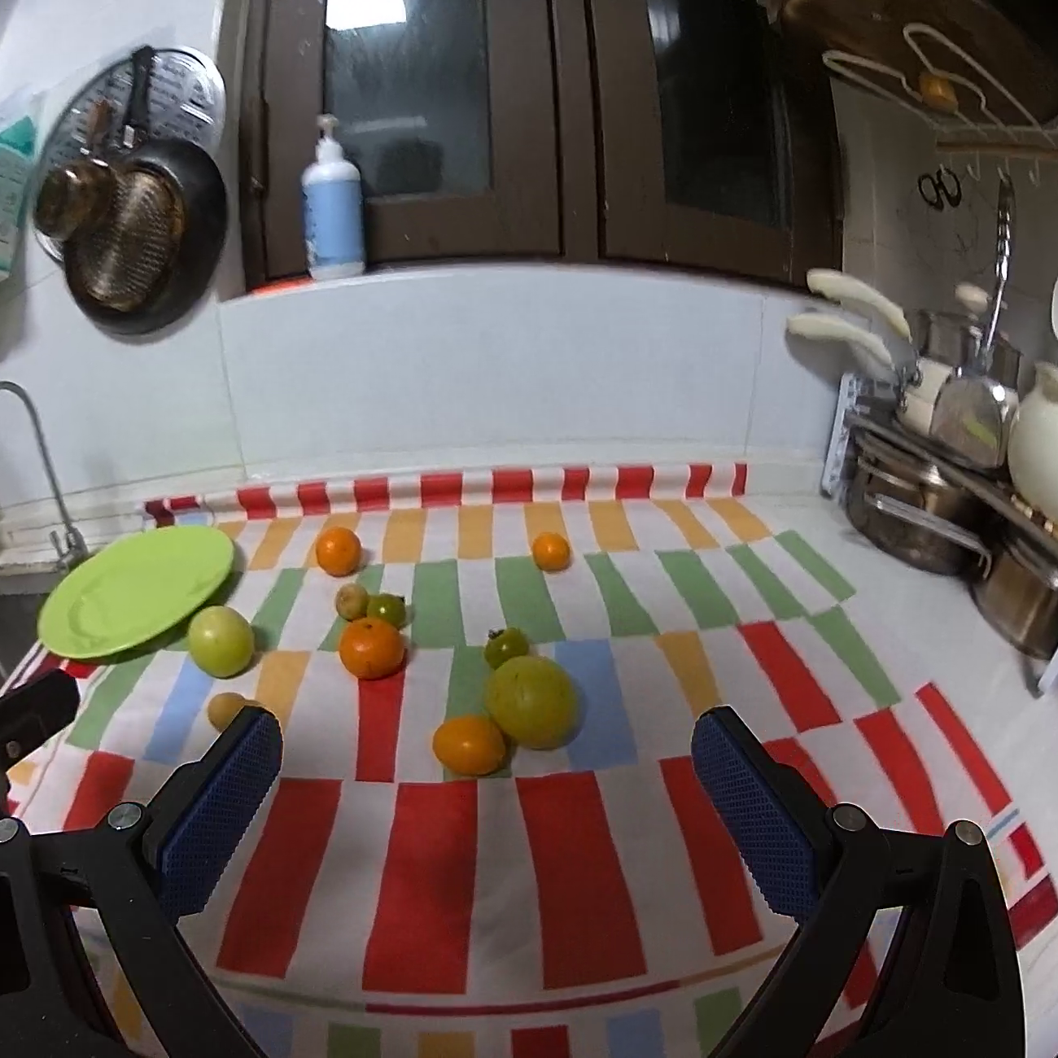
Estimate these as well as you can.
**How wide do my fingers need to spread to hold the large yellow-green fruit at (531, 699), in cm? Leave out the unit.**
5.5

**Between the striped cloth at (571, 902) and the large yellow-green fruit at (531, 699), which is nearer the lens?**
striped cloth

